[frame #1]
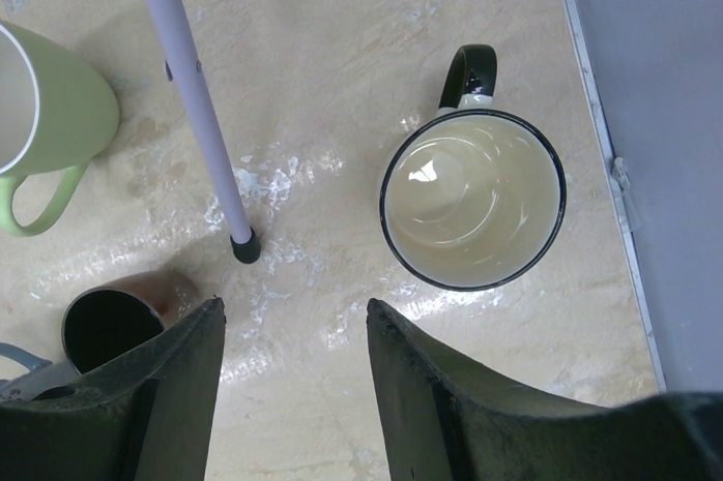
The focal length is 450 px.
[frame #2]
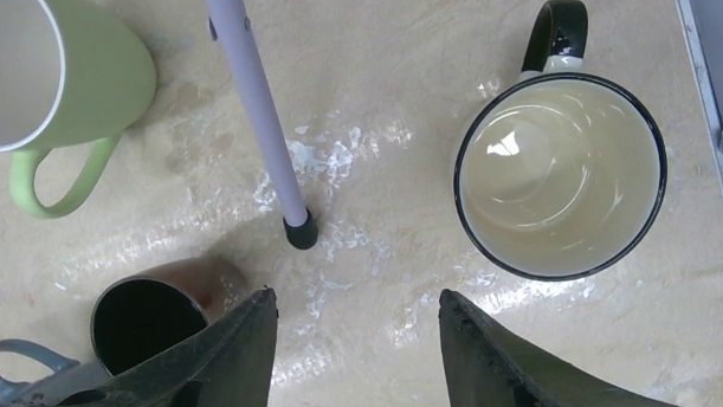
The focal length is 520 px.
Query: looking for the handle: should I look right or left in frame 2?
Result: left
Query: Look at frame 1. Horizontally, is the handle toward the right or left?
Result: left
